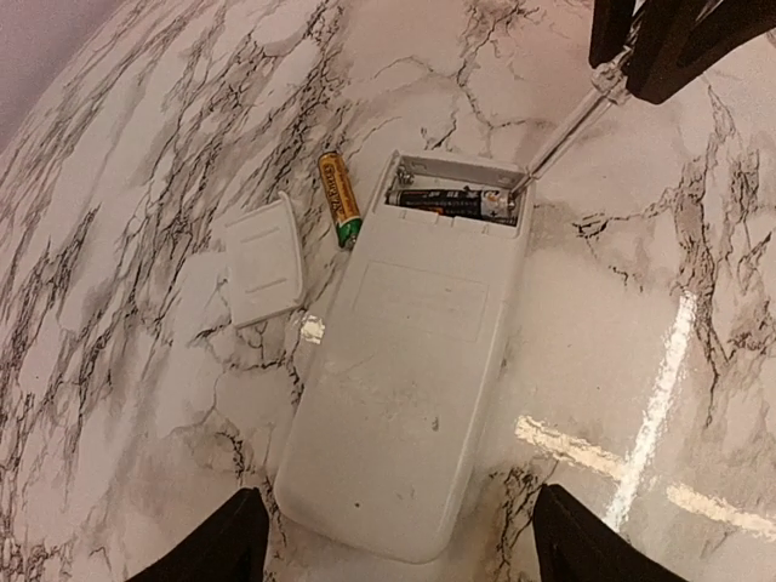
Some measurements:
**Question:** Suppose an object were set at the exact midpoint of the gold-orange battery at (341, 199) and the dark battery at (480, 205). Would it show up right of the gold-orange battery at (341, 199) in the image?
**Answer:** yes

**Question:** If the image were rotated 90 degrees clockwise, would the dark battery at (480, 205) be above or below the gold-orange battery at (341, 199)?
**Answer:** below

